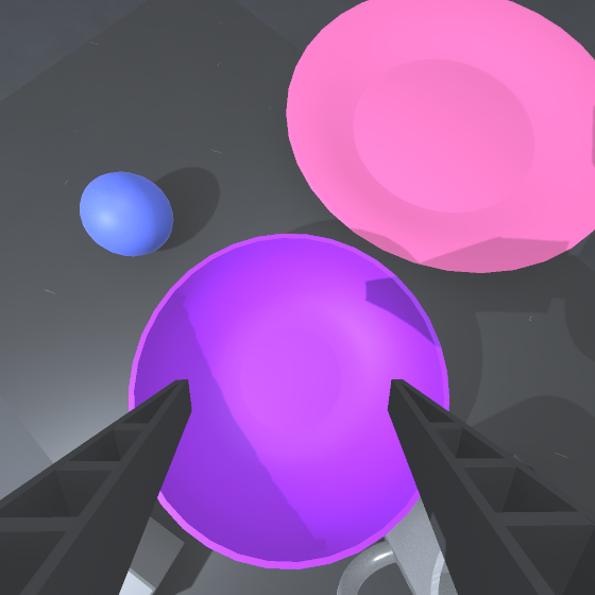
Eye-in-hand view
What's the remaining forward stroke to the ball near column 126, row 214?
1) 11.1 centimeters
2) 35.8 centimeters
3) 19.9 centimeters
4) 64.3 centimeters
1
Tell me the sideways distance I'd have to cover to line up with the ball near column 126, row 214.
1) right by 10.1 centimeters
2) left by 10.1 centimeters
2
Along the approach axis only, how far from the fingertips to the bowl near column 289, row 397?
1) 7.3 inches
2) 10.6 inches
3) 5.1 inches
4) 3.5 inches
4
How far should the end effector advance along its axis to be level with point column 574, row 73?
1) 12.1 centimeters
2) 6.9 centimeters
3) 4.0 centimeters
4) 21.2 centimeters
4
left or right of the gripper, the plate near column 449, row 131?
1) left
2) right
2
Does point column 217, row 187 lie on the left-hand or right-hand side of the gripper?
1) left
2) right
1
